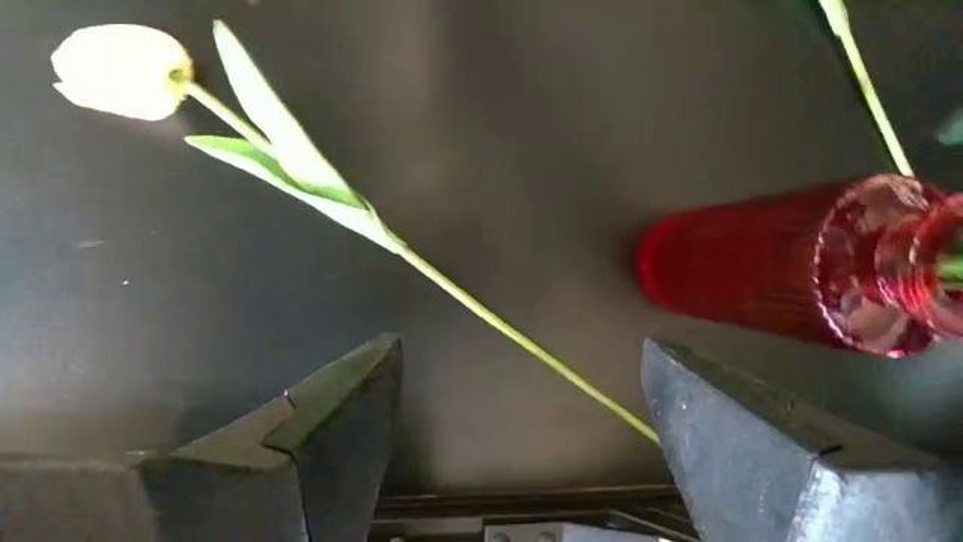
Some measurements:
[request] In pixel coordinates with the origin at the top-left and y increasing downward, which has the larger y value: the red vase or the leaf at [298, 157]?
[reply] the red vase
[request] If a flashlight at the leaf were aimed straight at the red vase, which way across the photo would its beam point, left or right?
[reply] right
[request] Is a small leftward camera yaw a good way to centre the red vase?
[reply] no
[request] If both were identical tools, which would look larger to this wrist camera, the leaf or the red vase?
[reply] the red vase
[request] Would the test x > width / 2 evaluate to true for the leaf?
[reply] no
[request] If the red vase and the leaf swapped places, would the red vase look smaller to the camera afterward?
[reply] yes
